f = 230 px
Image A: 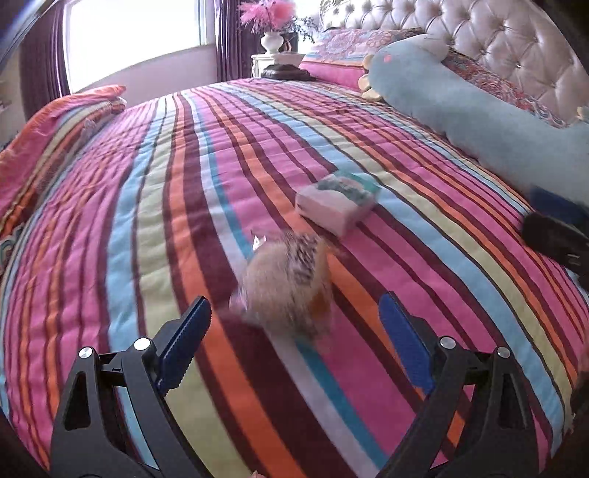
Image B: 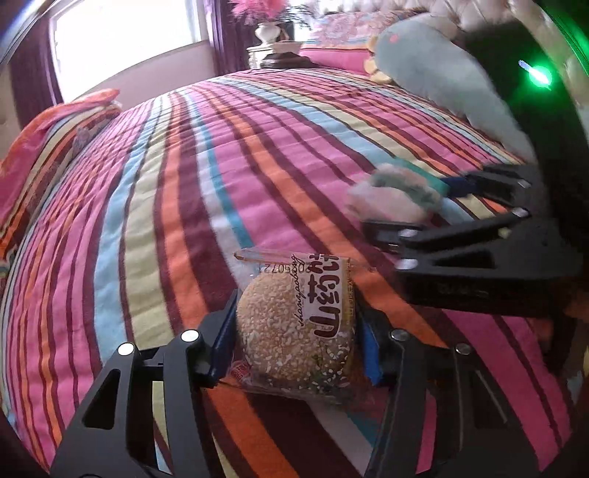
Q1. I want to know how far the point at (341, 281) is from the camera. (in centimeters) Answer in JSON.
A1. {"answer_cm": 9.4}

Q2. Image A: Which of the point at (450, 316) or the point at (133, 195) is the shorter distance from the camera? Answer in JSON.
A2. {"answer": "point at (450, 316)"}

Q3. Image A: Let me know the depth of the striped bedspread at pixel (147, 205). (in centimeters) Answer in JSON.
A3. {"answer_cm": 21.4}

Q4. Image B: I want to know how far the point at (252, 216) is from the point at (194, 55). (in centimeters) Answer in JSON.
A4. {"answer_cm": 251.4}

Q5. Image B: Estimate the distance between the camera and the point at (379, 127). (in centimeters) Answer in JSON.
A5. {"answer_cm": 27.1}

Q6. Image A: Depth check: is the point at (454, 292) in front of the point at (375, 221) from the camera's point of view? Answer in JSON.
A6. {"answer": true}

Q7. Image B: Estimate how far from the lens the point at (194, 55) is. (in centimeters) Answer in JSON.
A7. {"answer_cm": 156.4}

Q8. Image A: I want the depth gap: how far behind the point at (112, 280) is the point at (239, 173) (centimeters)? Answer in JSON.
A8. {"answer_cm": 10.6}

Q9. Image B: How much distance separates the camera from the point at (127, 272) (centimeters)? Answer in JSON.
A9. {"answer_cm": 13.5}

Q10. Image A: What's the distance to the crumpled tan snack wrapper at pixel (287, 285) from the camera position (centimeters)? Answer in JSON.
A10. {"answer_cm": 13.2}

